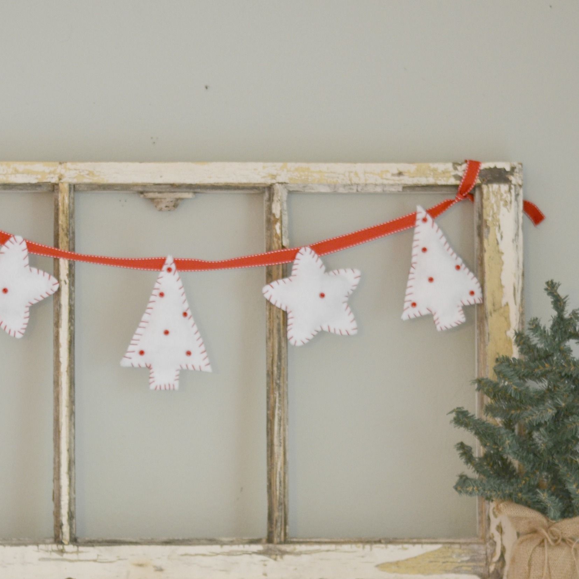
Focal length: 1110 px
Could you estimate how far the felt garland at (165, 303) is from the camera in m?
The camera is 1.20 m from the felt garland at (165, 303).

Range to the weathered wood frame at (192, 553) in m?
Depth: 1.19 m.

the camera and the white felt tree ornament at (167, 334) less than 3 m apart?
yes

